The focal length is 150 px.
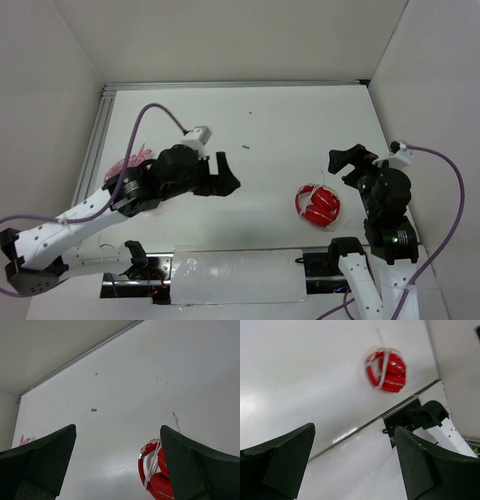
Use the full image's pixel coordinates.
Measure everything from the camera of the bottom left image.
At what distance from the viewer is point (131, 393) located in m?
0.506

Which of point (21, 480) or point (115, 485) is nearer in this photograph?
point (21, 480)

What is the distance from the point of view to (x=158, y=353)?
1.667 ft

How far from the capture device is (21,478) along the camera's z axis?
70 mm

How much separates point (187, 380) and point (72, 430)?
38.6 centimetres

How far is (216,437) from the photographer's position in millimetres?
344

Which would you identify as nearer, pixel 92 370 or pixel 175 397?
pixel 175 397

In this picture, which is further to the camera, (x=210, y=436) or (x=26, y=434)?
(x=26, y=434)

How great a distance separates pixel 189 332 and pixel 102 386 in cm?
35.9

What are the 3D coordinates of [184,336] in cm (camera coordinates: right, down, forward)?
(20.3, -24.0, 48.2)

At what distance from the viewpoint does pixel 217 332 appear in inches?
17.01

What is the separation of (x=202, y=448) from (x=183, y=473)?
0.80 inches

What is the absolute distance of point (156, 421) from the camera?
1.404 feet

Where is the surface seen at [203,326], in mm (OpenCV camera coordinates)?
(254, -259, 460)

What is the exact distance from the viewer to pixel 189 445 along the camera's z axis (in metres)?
0.090

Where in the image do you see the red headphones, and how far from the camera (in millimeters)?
(157, 473), 334 millimeters

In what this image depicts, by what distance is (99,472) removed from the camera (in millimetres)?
463

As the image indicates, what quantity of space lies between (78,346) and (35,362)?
0.835 ft
